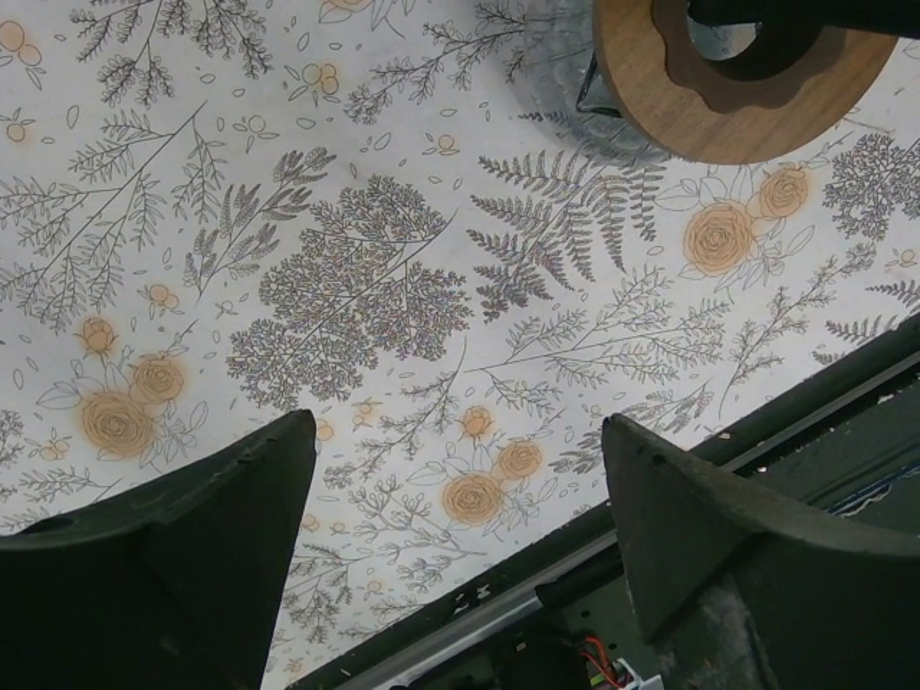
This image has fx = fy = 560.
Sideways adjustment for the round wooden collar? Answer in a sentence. Measured sideways from the fingers, the position of the round wooden collar is 9.8 cm to the right.
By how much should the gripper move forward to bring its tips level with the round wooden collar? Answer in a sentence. The gripper's remaining advance to be level with the round wooden collar is 10.1 cm.
